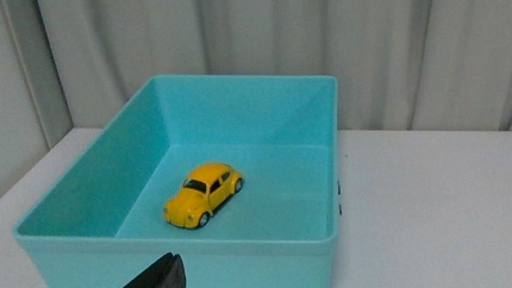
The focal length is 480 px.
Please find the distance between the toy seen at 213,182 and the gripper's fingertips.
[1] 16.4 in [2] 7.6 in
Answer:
[1]
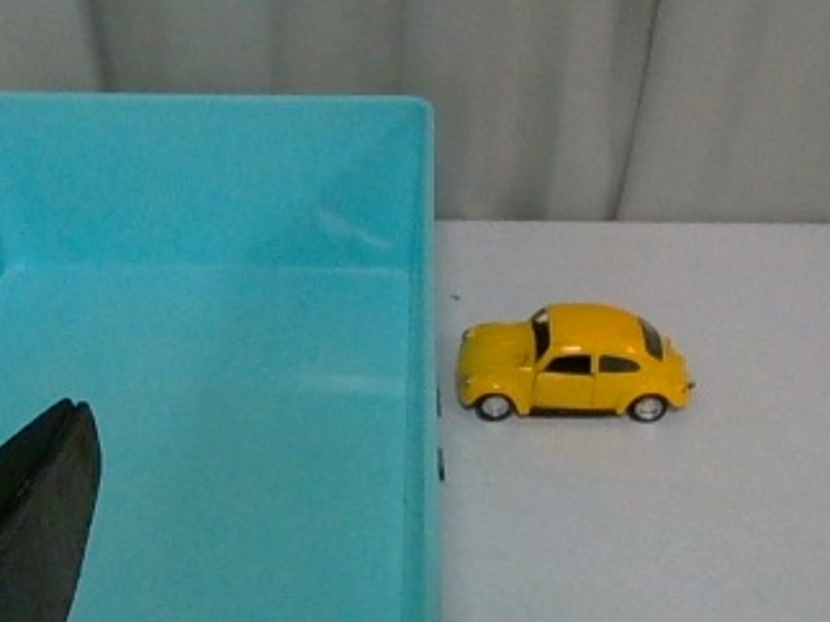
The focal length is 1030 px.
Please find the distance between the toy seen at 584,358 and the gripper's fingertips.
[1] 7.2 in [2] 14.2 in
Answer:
[2]
